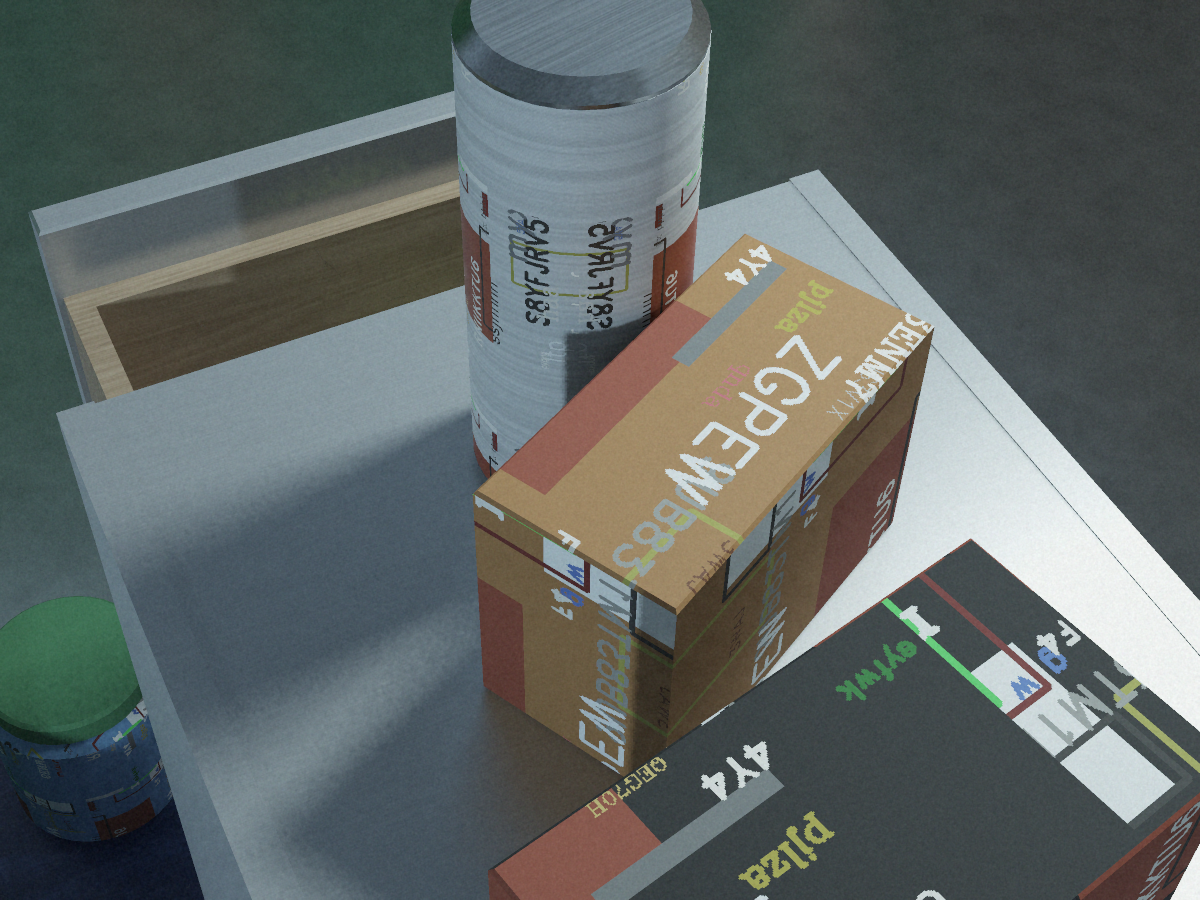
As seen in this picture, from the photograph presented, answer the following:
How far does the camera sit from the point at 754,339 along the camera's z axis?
395mm

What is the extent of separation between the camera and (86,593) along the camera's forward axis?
216.3 centimetres

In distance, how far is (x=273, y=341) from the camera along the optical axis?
599 millimetres

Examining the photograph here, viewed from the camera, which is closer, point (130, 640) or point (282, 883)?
point (282, 883)

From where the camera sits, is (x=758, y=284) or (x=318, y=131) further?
(x=318, y=131)

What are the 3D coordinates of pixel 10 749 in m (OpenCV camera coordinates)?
(-0.279, 0.142, 0.860)

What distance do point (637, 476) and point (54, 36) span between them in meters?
2.76

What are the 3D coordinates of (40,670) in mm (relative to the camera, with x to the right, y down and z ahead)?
(-267, 105, 864)

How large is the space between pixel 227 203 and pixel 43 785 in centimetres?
42.3

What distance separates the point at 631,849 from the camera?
0.998 ft

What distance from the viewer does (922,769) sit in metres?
0.32

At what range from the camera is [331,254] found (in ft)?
1.92

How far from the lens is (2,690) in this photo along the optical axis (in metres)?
0.86

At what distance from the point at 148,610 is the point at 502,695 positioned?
8.8 cm

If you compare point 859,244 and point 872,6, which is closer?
point 859,244

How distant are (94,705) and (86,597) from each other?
0.213 ft

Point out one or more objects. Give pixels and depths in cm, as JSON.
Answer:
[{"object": "jar", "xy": [77, 722], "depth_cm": 84.5}]

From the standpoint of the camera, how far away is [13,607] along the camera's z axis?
2147 mm
